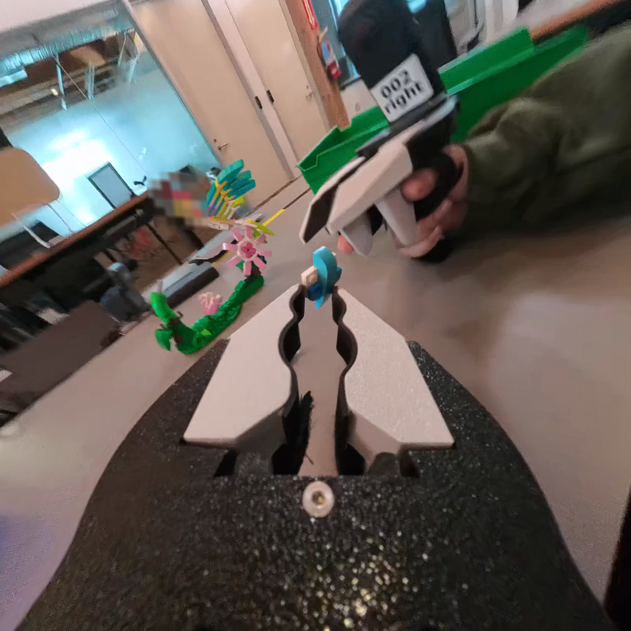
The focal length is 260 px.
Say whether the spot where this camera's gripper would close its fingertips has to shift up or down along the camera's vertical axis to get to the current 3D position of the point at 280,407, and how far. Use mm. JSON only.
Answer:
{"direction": "down", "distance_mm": 40}

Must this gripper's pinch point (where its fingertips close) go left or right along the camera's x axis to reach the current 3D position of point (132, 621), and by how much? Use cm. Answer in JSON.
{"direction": "left", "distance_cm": 2.6}

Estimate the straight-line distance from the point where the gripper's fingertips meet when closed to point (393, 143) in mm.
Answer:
104

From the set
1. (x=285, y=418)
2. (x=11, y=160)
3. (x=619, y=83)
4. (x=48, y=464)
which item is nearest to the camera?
(x=285, y=418)

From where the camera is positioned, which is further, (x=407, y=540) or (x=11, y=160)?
(x=11, y=160)

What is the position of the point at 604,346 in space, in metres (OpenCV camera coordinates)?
(0.153, 0.016, 0.140)

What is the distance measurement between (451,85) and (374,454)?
1.743 feet

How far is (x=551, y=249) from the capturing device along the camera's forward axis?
200 millimetres

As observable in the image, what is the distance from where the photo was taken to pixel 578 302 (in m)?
0.162

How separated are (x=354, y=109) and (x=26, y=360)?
4.839 metres

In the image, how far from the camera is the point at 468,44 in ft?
5.220

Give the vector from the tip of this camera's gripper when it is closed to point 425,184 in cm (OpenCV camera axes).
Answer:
(7.1, -6.9, 1.9)

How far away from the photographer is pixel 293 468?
0.163 m

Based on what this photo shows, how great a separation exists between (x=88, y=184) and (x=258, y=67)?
2.810 m

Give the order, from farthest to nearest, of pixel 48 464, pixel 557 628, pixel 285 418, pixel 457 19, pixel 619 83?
pixel 457 19 > pixel 48 464 > pixel 619 83 > pixel 285 418 > pixel 557 628

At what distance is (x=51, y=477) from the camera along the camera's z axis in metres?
0.263

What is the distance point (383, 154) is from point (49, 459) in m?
0.435

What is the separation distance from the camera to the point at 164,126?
3.301m

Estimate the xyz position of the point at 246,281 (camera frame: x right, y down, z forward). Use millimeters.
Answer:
(-94, -46, 363)

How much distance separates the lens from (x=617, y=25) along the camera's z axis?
1.122 m

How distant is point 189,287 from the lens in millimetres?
470

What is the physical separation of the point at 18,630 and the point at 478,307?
229 mm

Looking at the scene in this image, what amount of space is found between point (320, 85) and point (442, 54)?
2040mm

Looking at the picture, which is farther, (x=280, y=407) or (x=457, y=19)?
(x=457, y=19)

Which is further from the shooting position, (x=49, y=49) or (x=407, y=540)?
(x=49, y=49)

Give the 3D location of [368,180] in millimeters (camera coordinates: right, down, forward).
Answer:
(29, -73, 143)

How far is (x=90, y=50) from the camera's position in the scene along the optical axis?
2815mm
